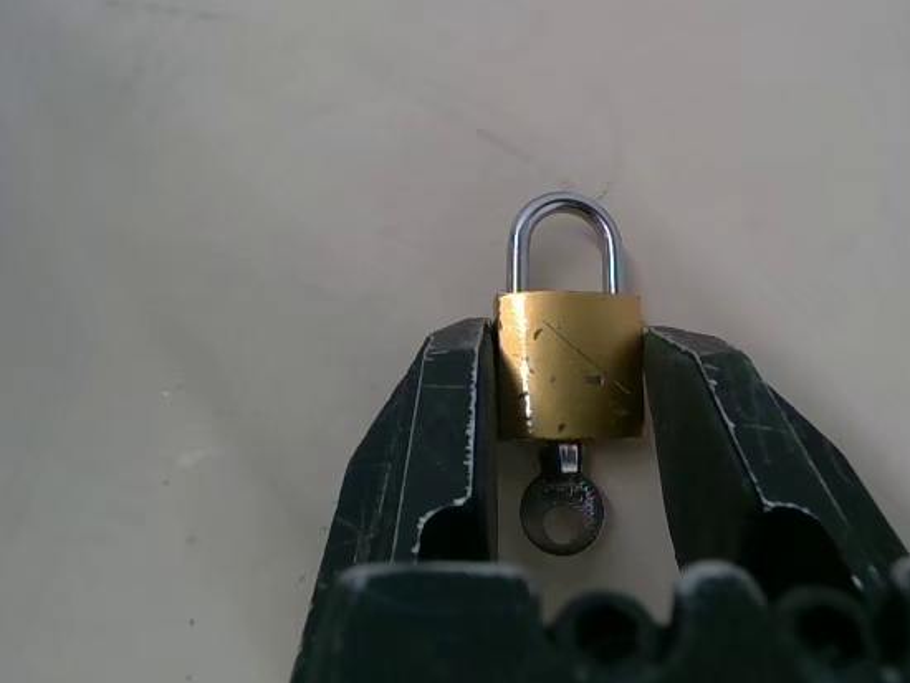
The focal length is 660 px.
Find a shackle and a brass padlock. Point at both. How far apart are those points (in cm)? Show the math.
Shackle: pixel (546, 205), depth ~ 11.3 cm
Brass padlock: pixel (568, 346), depth ~ 9.8 cm
Gap across the image ~ 2.3 cm
Depth gap = 11.3 - 9.8 = 1.5 cm
Distance = sqrt(gap across the image**2 + depth gap**2) = sqrt(2.3**2 + 1.5**2) = 2.7 cm
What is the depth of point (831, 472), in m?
0.07
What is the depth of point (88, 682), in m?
0.09
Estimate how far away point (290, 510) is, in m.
0.10
